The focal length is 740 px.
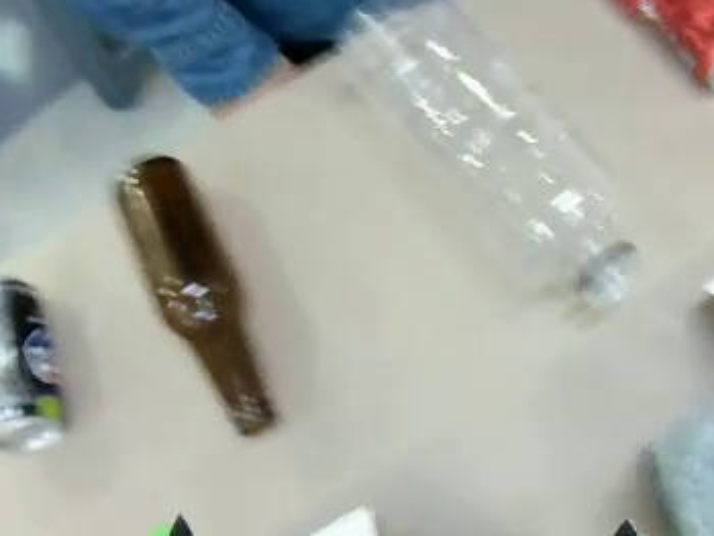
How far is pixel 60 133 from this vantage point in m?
1.801

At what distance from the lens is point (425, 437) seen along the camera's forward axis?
0.413 meters

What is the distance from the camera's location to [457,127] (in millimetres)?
454

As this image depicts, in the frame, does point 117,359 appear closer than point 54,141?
Yes

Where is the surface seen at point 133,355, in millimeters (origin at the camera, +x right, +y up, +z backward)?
(-148, -56, -474)

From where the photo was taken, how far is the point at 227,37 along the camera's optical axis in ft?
1.859

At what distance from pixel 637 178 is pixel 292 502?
28.9 cm

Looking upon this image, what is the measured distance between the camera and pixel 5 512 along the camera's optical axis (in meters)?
0.455

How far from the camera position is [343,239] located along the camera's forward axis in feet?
1.536

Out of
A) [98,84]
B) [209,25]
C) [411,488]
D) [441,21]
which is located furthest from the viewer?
[98,84]

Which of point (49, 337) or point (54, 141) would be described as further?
point (54, 141)

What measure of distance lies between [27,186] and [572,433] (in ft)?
5.577

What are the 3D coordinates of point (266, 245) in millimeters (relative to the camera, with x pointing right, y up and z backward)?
(-59, 15, -480)

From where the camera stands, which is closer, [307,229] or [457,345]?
[457,345]

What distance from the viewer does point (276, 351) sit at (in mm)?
452

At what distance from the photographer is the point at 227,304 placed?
43.1 centimetres

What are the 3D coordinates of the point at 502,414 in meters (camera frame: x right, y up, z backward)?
(0.083, -0.082, -0.408)

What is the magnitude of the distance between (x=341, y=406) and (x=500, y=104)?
0.210 meters

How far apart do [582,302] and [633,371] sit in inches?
1.99

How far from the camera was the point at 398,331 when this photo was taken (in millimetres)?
439

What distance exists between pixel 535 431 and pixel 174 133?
1455 mm

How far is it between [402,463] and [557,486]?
3.51 inches

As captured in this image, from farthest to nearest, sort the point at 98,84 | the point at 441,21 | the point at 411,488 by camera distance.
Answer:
the point at 98,84 → the point at 441,21 → the point at 411,488
